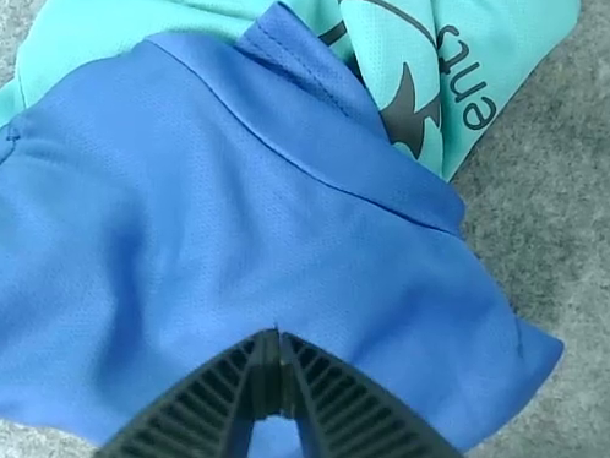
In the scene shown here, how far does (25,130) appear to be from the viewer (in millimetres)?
178

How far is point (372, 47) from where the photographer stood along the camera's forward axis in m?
0.189

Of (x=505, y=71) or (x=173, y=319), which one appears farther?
(x=505, y=71)

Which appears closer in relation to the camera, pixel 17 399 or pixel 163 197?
pixel 17 399

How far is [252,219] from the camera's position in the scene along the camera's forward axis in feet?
0.539

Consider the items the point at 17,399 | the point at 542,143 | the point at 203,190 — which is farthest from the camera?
the point at 542,143

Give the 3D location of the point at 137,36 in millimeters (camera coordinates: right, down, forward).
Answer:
(-59, -67, 198)

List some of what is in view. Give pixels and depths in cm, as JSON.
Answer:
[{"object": "blue shirt", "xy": [167, 228], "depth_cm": 16.7}]

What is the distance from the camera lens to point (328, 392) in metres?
0.105

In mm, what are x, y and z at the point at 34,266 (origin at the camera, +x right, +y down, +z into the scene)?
(-71, 10, 147)

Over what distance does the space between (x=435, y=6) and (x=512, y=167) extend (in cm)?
7.2

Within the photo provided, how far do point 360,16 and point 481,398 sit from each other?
0.130m

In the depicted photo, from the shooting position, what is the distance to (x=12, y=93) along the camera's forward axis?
0.758 ft

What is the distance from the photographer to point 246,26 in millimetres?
191

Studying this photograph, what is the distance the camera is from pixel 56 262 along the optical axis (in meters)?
0.150

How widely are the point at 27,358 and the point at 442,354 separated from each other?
116 mm

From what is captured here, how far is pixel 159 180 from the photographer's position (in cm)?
16.9
